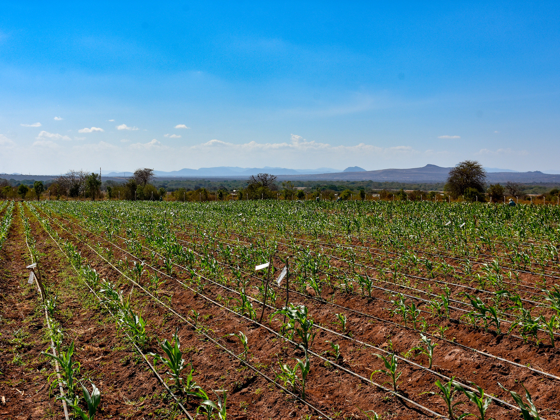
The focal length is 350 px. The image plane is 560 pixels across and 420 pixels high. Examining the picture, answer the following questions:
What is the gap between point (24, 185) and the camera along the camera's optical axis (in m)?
59.4

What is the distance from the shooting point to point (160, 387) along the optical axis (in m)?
4.06

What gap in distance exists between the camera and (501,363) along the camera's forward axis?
14.2 ft

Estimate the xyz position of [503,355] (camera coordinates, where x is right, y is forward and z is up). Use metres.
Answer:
(2.83, 4.54, -1.85)

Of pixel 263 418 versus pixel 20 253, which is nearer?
pixel 263 418

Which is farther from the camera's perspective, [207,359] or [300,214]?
[300,214]

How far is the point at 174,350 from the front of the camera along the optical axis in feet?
13.1

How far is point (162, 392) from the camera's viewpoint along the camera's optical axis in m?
3.93

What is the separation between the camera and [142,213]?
67.5ft

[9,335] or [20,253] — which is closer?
[9,335]

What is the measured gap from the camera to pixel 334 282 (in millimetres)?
7583

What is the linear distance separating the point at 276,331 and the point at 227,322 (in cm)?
91

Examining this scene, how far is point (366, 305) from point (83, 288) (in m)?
6.31

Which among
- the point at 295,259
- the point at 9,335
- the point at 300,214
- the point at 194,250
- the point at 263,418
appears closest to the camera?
the point at 263,418

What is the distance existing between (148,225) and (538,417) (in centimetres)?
1421

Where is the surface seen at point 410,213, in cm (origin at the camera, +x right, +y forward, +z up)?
(672, 1836, -17)

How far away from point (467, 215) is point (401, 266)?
910cm

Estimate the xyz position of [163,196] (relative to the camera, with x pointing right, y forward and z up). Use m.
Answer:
(-17.97, 53.65, 2.02)

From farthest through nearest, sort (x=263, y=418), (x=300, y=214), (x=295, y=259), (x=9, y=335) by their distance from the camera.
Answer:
1. (x=300, y=214)
2. (x=295, y=259)
3. (x=9, y=335)
4. (x=263, y=418)

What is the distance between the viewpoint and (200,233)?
12.5 m

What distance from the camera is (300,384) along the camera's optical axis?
404cm

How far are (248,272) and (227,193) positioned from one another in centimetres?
4152

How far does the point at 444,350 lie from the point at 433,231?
7.66 m
